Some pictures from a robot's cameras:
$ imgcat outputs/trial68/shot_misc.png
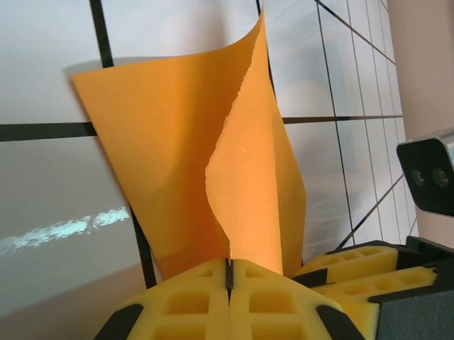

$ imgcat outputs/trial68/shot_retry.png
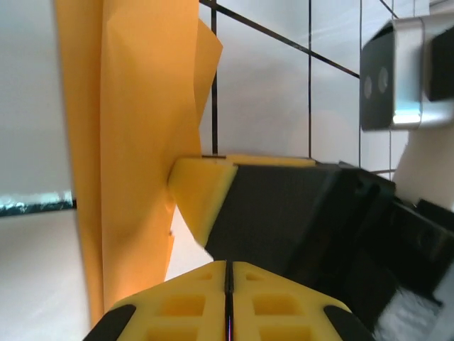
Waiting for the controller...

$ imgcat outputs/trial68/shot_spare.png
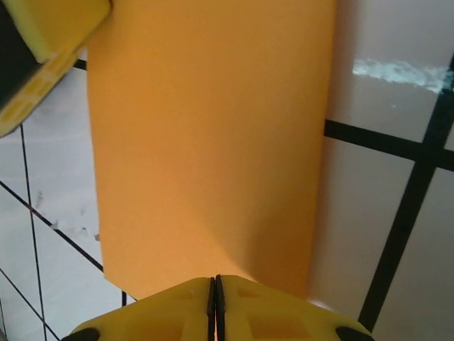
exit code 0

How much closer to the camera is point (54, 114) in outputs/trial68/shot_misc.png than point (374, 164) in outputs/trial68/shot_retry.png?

251 mm

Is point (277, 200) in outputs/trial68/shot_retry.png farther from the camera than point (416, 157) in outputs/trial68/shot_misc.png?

No

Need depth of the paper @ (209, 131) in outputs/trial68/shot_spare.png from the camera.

Approximately 104 mm

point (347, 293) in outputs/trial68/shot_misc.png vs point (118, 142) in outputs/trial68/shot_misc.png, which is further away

Point (347, 293) in outputs/trial68/shot_misc.png

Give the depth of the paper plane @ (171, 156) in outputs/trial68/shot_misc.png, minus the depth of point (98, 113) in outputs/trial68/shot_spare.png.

-43 mm

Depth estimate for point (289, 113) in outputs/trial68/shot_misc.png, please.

Approximately 174 mm

